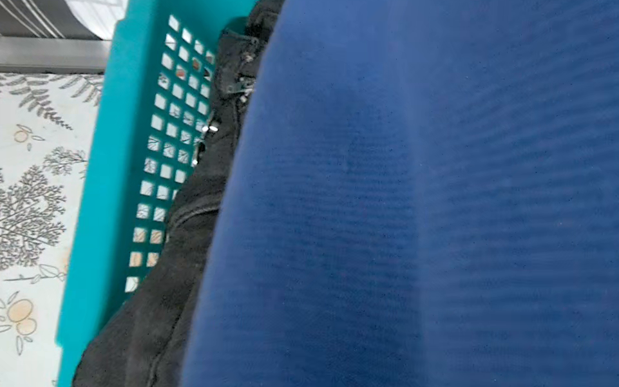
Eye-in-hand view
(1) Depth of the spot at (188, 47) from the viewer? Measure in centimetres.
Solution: 27.4 centimetres or so.
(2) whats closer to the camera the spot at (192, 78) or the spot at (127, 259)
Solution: Pretty sure it's the spot at (127, 259).
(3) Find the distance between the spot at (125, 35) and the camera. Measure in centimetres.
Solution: Approximately 24.1 centimetres.
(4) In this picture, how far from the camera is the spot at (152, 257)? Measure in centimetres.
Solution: Looks like 25.0 centimetres.
